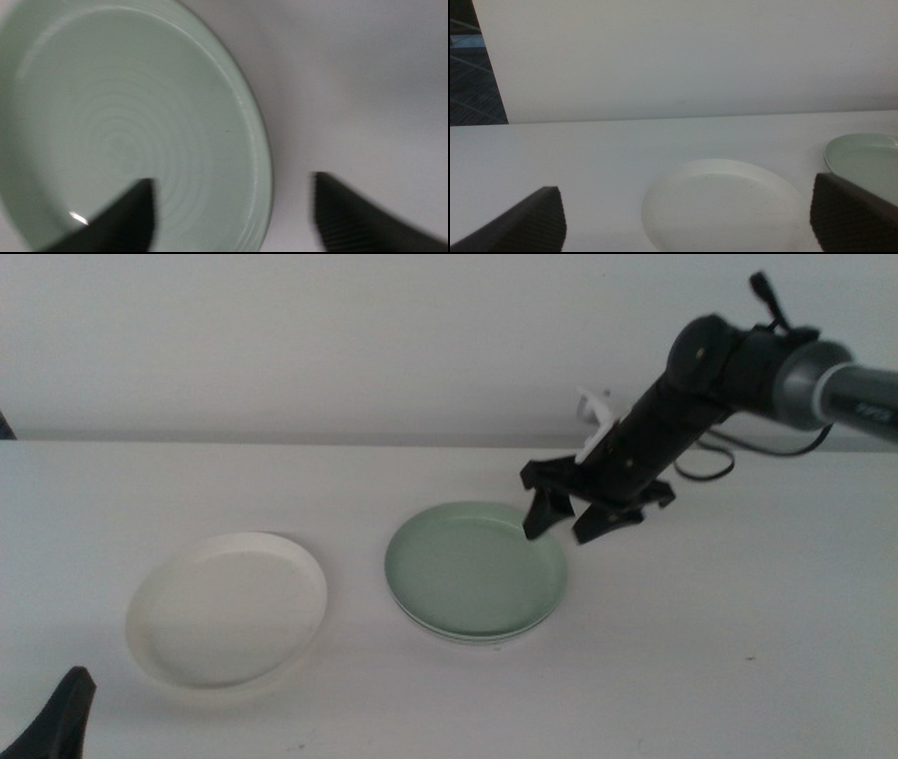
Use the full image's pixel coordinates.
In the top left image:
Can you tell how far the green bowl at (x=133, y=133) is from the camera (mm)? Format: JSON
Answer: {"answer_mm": 182}
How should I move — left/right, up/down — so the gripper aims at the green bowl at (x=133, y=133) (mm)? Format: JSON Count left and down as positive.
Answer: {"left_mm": 58, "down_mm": -6}
